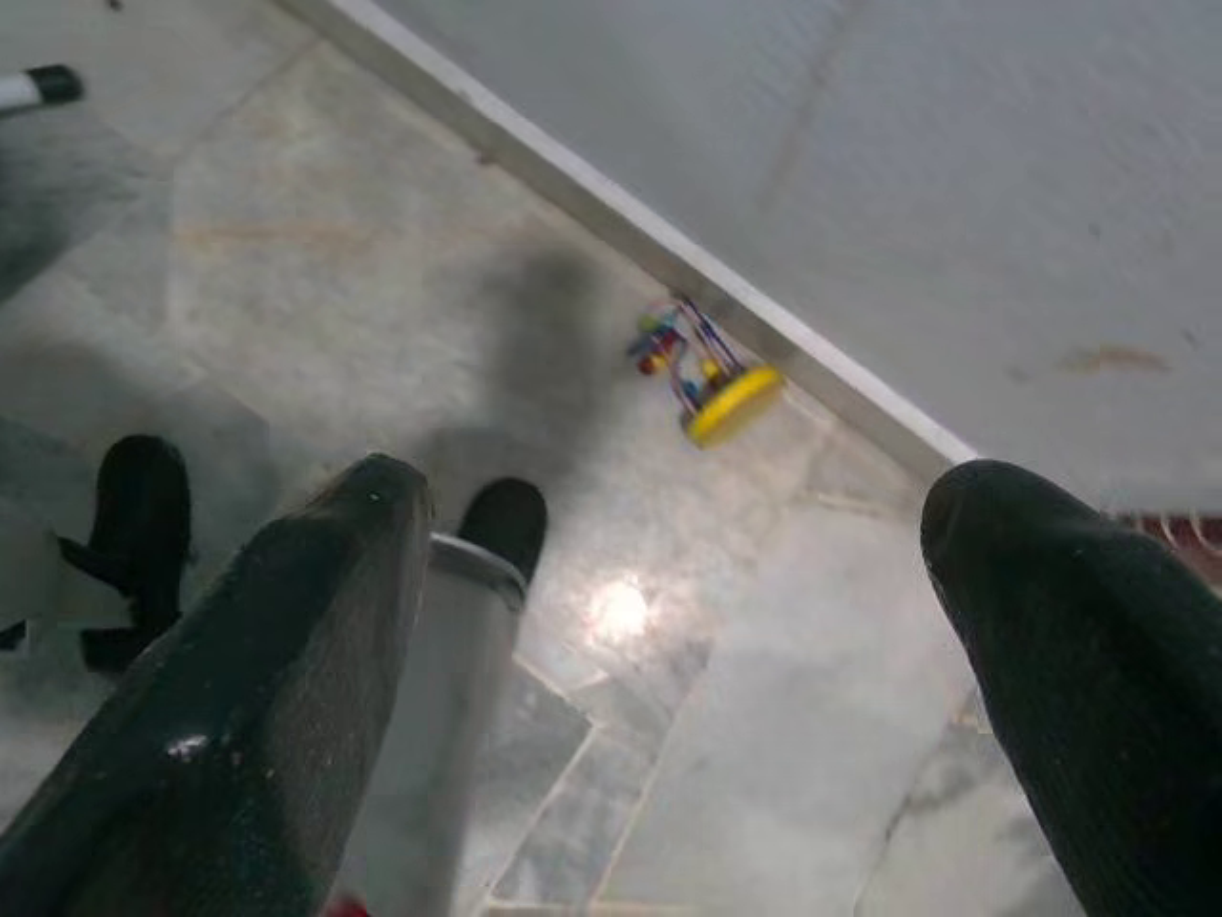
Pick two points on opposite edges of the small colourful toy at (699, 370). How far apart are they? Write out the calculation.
Real size ≈ 12.7 cm
Edges: (644, 315), (750, 421)
Size in the image = √((750 − 644)² + (421 − 315)²) = 150 px
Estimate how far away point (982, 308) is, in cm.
39.1
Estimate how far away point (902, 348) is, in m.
0.497
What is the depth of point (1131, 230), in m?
0.282
